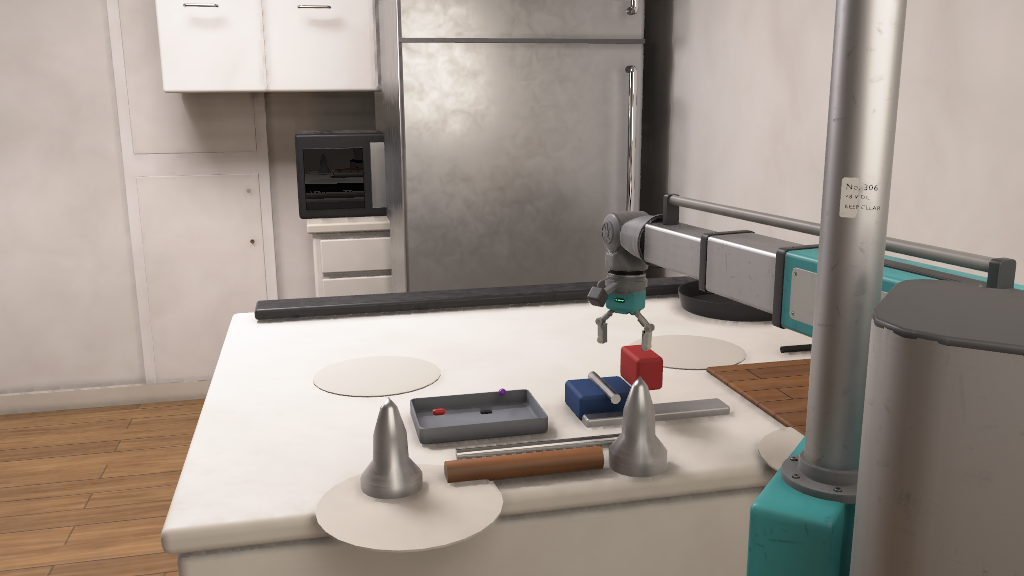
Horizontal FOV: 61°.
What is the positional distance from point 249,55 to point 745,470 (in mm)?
2880

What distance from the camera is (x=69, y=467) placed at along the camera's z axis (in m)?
3.478

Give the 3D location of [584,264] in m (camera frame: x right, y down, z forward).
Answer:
(0.274, -0.089, 3.305)

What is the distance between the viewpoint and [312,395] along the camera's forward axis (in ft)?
5.519

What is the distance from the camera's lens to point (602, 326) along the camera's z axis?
4.893 ft

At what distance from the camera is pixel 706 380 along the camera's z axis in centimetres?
175.2

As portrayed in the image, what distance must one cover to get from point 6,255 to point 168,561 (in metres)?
1.961

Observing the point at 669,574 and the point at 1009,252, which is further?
the point at 1009,252

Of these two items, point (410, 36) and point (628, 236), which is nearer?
point (628, 236)

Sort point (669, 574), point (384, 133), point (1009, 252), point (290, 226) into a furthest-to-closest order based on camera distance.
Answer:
point (290, 226), point (384, 133), point (1009, 252), point (669, 574)

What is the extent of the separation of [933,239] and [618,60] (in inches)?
59.89

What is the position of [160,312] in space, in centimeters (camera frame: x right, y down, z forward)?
(-166.1, 11.6, 413.1)

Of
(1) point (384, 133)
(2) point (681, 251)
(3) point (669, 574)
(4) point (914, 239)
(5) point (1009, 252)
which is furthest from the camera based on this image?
(1) point (384, 133)

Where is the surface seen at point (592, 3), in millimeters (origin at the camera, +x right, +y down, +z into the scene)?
(286, -1009, 3101)

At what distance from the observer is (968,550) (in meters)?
0.518

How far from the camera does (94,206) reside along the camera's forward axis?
3.991 metres

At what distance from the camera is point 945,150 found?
1.890 meters

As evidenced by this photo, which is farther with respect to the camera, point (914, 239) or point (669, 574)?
point (914, 239)

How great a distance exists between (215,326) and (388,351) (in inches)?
99.07

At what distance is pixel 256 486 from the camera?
129.5cm

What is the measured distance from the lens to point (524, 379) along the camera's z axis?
1766 millimetres

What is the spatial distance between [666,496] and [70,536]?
2407 mm

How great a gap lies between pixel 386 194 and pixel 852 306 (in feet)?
10.399
